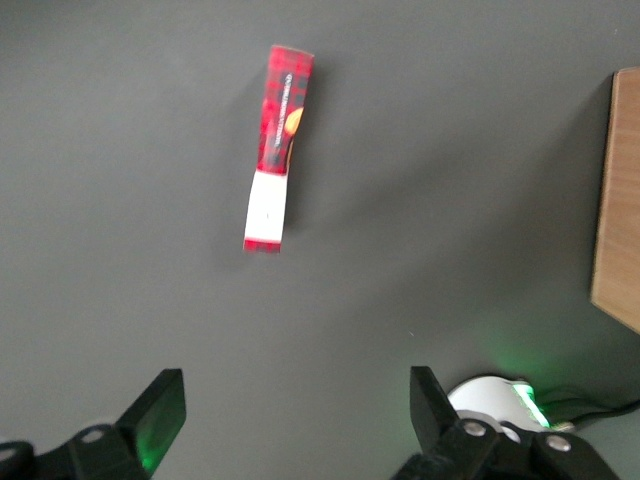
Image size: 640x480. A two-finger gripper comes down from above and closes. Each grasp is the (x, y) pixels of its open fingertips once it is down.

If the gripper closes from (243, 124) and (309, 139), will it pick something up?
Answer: Yes

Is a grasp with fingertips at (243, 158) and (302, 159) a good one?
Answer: Yes

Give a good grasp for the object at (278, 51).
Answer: [[248, 152], [298, 160]]

